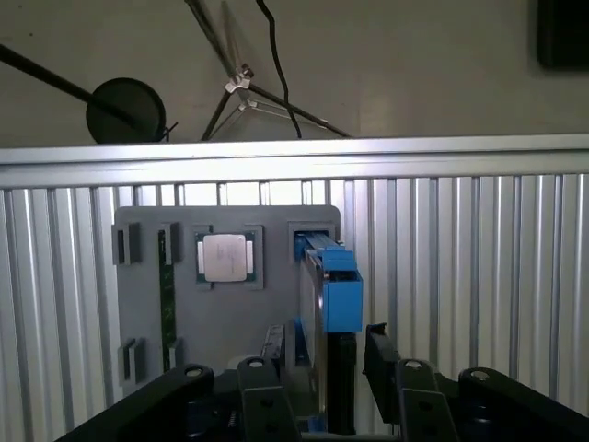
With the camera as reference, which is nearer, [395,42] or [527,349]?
[527,349]

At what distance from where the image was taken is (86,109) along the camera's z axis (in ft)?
3.510

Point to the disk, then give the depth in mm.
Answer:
[340,296], 185 mm

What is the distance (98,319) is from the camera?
338 millimetres

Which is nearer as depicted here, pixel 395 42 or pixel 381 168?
pixel 381 168

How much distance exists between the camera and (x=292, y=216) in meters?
0.330

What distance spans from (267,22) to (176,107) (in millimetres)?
379

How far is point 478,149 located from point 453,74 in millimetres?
941

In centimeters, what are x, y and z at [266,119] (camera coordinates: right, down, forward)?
(-8.2, -31.8, 108.3)

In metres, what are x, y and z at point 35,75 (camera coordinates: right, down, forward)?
(-0.520, -0.304, 0.724)

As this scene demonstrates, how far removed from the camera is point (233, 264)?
319 mm

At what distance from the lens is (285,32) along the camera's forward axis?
1.107 meters

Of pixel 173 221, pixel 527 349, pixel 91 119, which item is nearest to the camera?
pixel 173 221

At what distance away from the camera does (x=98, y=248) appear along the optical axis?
33.6 centimetres

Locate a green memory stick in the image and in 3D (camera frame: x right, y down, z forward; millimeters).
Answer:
[167, 277], at (-113, 46, 324)

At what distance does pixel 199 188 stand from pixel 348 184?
0.138 m

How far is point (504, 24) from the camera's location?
3.702ft

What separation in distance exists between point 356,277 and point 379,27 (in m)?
1.151

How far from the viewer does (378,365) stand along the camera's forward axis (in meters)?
0.127
